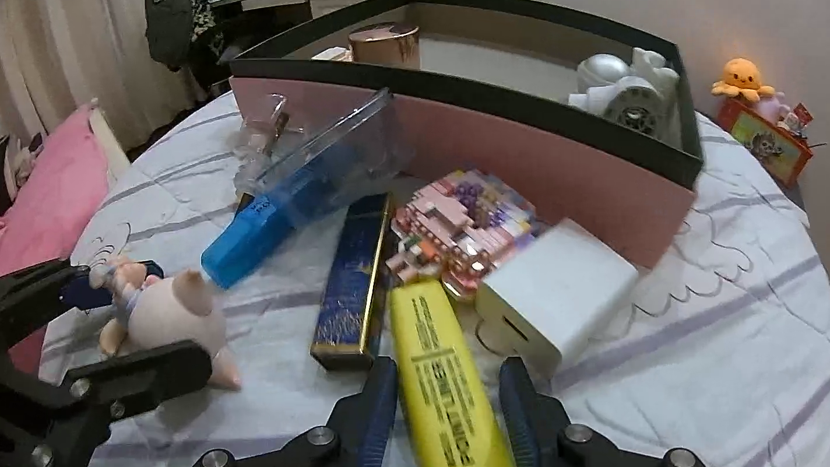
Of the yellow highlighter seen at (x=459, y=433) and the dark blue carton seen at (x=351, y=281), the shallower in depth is the yellow highlighter.
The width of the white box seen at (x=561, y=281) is 1.5in.
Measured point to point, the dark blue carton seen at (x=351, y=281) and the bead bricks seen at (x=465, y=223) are 1.9in apart.
